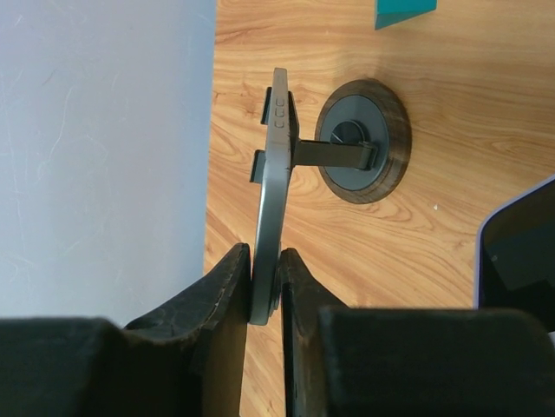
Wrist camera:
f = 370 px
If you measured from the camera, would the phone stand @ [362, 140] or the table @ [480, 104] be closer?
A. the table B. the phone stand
A. the table
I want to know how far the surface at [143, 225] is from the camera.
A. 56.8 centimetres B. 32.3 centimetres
A. 56.8 centimetres
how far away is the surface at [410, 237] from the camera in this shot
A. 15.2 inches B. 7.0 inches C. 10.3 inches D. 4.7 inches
C. 10.3 inches
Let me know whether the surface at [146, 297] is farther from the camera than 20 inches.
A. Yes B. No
A. Yes
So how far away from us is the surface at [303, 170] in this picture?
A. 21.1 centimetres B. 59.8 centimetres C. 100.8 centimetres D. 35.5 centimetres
D. 35.5 centimetres
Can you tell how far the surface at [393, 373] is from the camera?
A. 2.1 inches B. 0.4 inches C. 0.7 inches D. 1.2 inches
D. 1.2 inches
